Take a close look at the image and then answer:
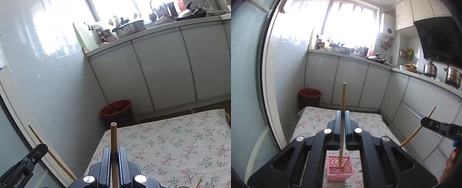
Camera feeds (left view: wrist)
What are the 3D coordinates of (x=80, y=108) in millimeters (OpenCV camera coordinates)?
(-229, 92, 908)

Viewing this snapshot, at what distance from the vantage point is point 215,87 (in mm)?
1002

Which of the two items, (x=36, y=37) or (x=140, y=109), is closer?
(x=36, y=37)

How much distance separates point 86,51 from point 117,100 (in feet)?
1.676

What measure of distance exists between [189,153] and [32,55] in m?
0.823

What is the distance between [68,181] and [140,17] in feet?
5.608

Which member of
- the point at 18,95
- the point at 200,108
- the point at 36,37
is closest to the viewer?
the point at 18,95

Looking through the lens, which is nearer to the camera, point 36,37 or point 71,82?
point 36,37

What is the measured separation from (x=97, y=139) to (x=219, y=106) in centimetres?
110.7

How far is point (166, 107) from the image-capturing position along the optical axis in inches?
46.62

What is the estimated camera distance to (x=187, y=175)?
33.2 cm

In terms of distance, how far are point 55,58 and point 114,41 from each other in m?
0.496

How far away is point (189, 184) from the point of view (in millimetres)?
303

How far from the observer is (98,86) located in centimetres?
124.2

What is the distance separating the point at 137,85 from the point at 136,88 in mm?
35

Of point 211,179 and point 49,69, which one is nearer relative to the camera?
point 211,179

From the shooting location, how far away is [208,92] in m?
1.038

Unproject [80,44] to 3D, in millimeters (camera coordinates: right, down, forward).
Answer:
(-296, -428, 1127)

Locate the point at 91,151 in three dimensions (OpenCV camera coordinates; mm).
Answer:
(-160, 375, 867)

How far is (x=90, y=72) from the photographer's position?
1.181 metres

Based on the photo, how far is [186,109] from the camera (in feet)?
3.754

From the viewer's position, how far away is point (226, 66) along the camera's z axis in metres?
0.903

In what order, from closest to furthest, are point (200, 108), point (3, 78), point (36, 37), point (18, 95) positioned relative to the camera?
point (3, 78), point (18, 95), point (36, 37), point (200, 108)
